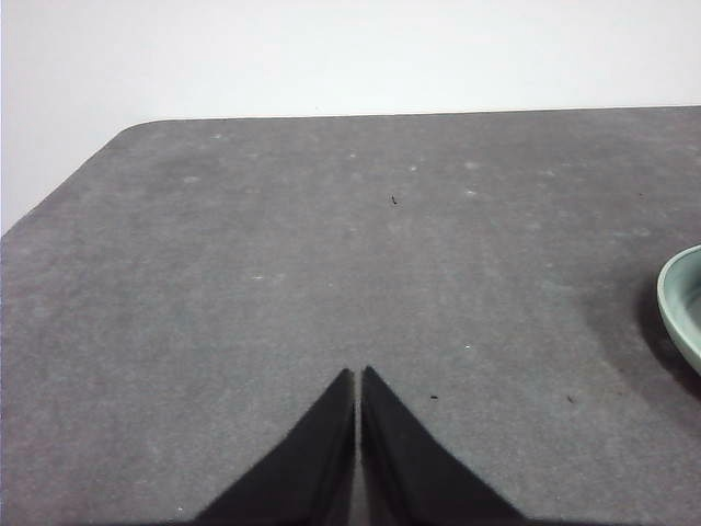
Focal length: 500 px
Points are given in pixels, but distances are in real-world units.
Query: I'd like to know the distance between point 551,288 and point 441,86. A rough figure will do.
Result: 42 cm
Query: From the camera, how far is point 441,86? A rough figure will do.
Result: 68 cm
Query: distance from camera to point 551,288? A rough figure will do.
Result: 35 cm
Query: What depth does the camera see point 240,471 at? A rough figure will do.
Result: 23 cm
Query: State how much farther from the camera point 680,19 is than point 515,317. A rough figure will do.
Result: 32 cm
